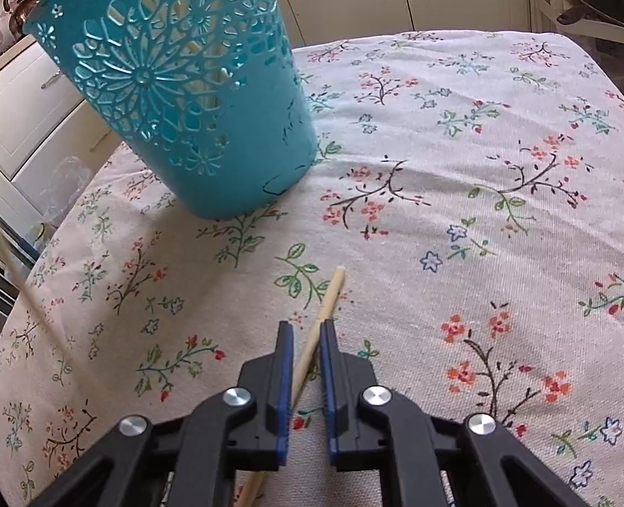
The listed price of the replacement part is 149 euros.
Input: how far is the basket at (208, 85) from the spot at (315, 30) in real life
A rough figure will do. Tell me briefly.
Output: It comes to 103 centimeters.
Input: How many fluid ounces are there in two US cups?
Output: 16 US fluid ounces
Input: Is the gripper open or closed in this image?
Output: Slightly open
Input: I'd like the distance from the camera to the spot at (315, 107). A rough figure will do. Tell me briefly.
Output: I'd estimate 24 centimeters.
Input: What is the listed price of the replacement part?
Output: 149 euros
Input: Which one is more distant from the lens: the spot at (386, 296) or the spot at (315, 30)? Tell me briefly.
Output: The spot at (315, 30) lies farther out.
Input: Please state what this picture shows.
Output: The picture shows a dark two-fingered gripper over a thin wooden stick on a floral cloth, with a teal container decorated with cut-out flowers nearby.
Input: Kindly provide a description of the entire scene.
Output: A surface covered with a pale cloth bearing a pattern of flowers and leafy sprigs fills most of the view. A teal container with floral cut-outs stands at the upper left, and a thin light-coloured stick lies in line with the two jaws of a dark gripper. Pale cabinets and drawers are visible in the background.
